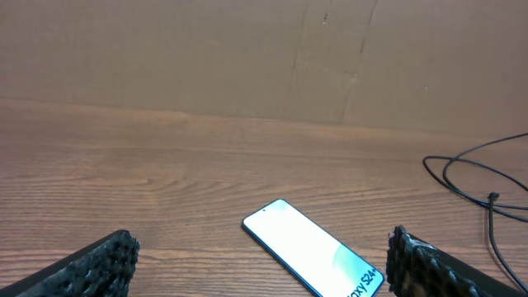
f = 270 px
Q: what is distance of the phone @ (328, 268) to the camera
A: ~28.5 cm
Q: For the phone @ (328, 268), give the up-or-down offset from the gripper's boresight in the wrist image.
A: 16.8 cm down
